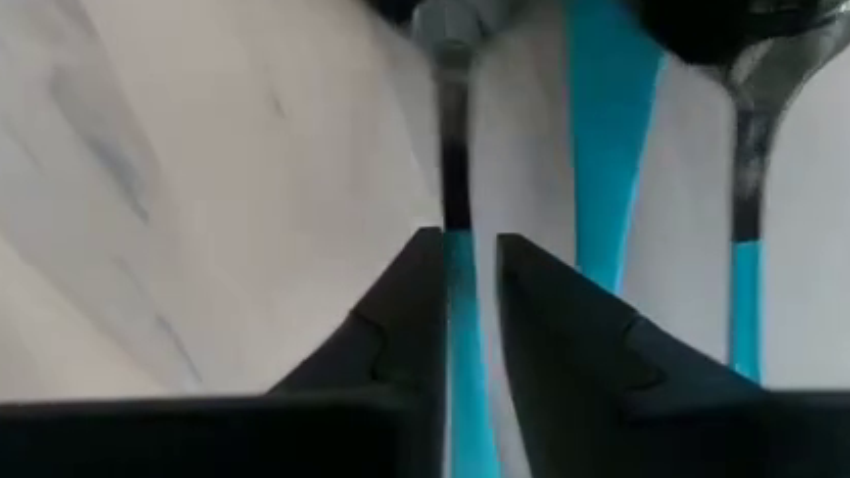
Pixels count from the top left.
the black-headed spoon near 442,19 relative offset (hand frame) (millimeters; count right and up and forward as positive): [-8, +39, +1]
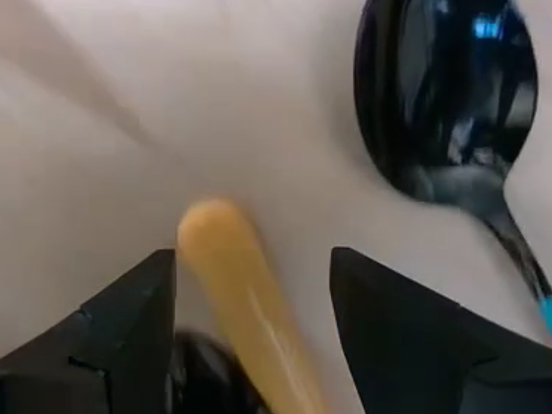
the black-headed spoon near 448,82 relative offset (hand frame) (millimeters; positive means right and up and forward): [+40, +42, +6]
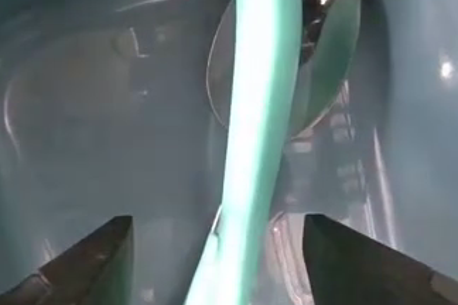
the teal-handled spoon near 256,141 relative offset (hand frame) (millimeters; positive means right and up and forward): [+7, +23, +2]
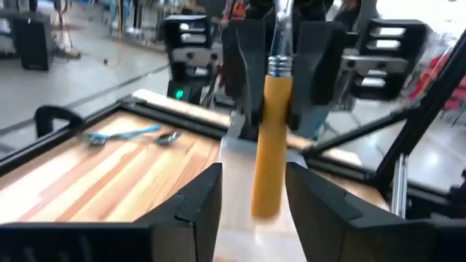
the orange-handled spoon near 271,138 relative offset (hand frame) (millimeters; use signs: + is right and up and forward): [+9, +10, +20]
